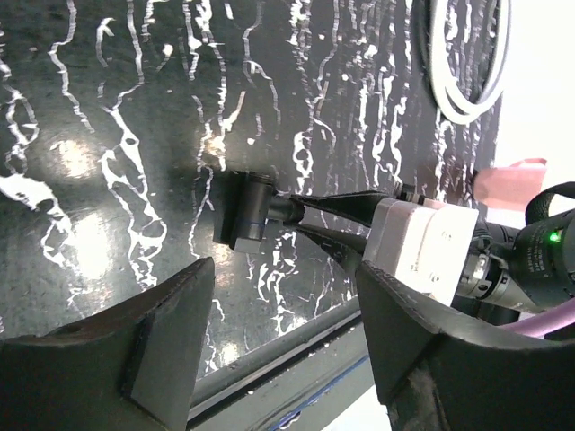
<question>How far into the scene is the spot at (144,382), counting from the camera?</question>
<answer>0.077 meters</answer>
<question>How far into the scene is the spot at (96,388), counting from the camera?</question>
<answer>0.058 meters</answer>
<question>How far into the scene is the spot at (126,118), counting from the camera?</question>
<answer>0.220 meters</answer>
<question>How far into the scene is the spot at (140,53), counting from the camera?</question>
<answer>0.218 meters</answer>
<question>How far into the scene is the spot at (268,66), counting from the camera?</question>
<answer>0.288 meters</answer>
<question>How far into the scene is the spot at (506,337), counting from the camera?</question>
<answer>0.069 meters</answer>
